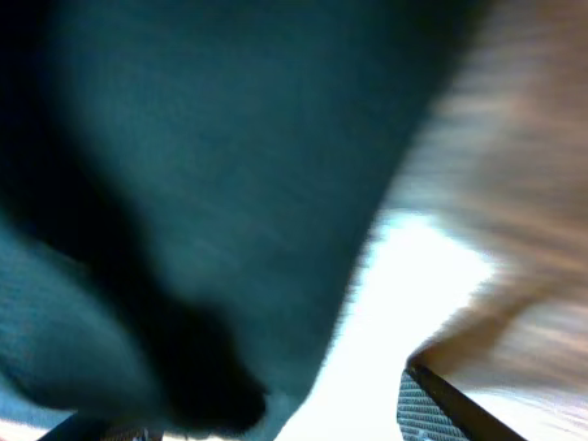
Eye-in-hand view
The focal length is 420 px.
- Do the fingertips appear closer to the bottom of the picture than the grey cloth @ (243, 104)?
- Yes.
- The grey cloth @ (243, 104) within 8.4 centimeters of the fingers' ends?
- Yes.
